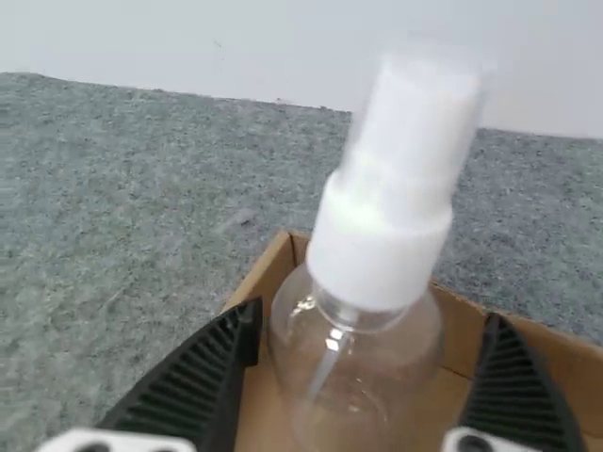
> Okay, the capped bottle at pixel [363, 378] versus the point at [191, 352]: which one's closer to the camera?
the point at [191, 352]
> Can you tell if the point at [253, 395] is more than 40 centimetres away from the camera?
no
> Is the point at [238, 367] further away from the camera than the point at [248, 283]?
no
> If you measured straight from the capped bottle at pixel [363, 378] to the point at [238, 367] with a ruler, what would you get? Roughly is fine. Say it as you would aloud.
four centimetres
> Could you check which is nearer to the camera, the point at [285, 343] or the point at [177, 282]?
the point at [285, 343]
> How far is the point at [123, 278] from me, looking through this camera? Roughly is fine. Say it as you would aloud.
twenty-eight centimetres
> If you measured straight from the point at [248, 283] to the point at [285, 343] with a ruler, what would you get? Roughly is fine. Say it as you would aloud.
nine centimetres
